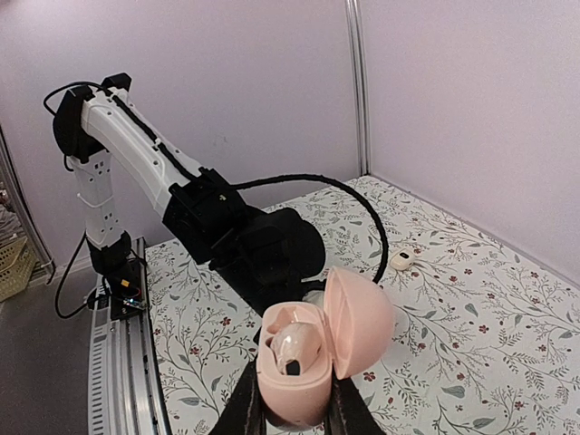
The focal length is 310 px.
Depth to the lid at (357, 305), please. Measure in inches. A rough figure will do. 3 inches
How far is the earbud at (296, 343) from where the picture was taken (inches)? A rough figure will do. 3 inches
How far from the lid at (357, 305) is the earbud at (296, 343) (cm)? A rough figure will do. 2 centimeters
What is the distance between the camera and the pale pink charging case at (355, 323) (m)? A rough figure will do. 0.07 meters
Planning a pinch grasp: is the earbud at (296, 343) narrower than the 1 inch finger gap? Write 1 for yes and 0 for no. 1
